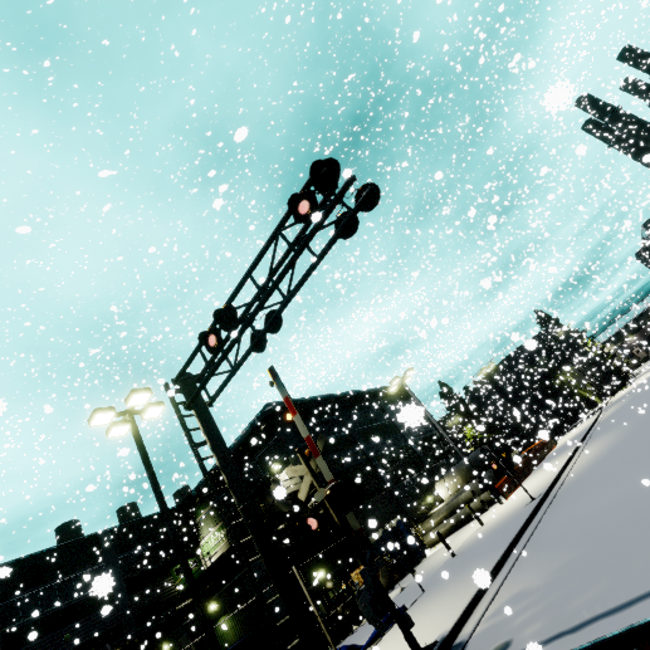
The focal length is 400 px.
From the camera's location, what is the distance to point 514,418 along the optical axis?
2446 inches

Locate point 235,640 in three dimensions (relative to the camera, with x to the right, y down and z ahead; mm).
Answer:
(-5076, 17564, 22473)

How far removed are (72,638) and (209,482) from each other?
93.0 ft

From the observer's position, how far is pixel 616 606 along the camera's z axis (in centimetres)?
625

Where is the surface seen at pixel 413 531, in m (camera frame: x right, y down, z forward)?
(6.45, 15.44, 30.95)

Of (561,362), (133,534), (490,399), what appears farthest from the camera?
(490,399)

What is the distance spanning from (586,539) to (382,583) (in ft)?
16.0

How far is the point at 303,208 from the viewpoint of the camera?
8.49 metres

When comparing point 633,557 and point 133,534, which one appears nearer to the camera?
point 633,557

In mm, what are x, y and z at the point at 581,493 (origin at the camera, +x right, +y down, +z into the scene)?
(9029, 5966, 14998)

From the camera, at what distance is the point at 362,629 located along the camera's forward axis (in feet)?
61.2

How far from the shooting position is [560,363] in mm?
60249

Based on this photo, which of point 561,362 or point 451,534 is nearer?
point 451,534

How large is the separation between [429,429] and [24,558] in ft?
130

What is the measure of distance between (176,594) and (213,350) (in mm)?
33431

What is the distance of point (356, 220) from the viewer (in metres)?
9.63

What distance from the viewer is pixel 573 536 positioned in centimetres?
1088

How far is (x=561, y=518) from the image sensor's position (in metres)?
13.6

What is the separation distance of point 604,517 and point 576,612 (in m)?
4.74

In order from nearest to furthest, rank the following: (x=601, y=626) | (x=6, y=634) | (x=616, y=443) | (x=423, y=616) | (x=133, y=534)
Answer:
(x=601, y=626) < (x=423, y=616) < (x=616, y=443) < (x=6, y=634) < (x=133, y=534)

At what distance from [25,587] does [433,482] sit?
112 ft

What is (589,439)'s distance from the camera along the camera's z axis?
2932 centimetres

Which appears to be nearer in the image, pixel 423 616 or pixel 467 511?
pixel 423 616
